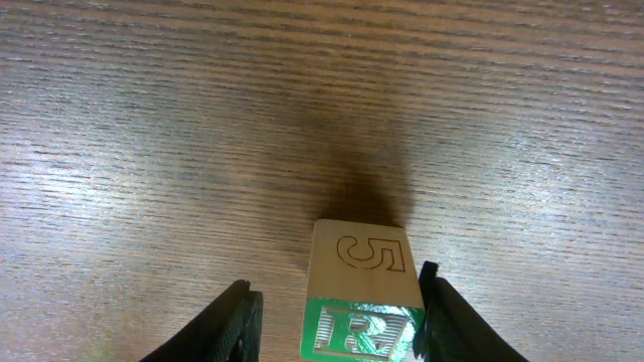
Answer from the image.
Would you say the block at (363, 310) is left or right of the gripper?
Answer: right
